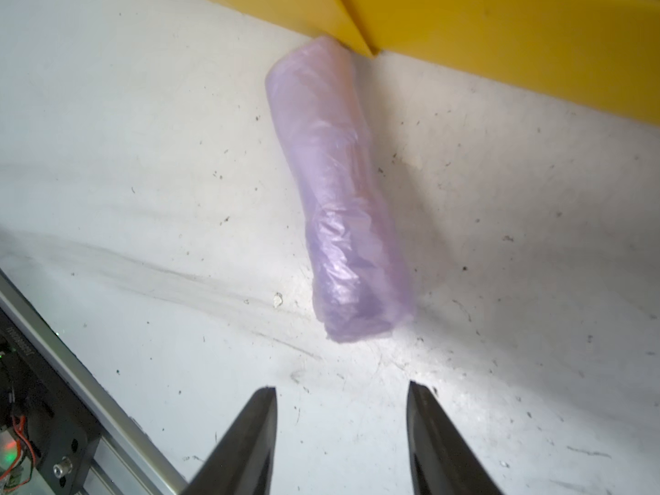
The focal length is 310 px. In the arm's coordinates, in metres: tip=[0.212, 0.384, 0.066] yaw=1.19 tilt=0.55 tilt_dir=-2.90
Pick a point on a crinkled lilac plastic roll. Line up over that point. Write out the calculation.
Crinkled lilac plastic roll: at (336, 182)
Where the gripper would land: (381, 343)
Gap right in the image ~ -0.012 m
Gap up in the image ~ 0.067 m
Image right, in the arm's axes = (cos(yaw), sin(yaw)) = (cos(1.19), sin(1.19)) = (0.372, 0.928)
Image up, in the arm's axes = (-sin(yaw), cos(yaw)) = (-0.928, 0.372)
Move = gap right * image right + gap up * image up = -0.012 * (0.372, 0.928) + 0.067 * (-0.928, 0.372) = (-0.067, 0.014) m
Goal = tip + move = (0.212, 0.384) + (-0.067, 0.014) = (0.145, 0.398) m
Length of the move = sqrt((-0.067)**2 + 0.014**2) = 0.068 m
Lined up before moving (within 0.02 m)? 0.068 >= 0.02, so no
